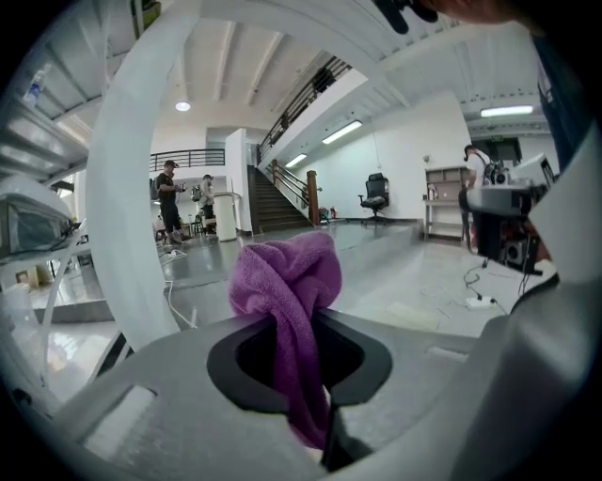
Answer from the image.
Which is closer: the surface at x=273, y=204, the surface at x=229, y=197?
surface at x=229, y=197
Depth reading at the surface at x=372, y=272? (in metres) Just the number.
1.20
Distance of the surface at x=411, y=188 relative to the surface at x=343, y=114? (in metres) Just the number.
2.14
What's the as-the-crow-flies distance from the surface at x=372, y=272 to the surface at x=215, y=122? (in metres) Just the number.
7.69
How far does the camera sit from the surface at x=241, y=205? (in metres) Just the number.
2.51
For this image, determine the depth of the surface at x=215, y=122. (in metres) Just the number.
4.61
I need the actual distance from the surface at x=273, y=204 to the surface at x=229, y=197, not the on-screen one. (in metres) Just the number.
1.58
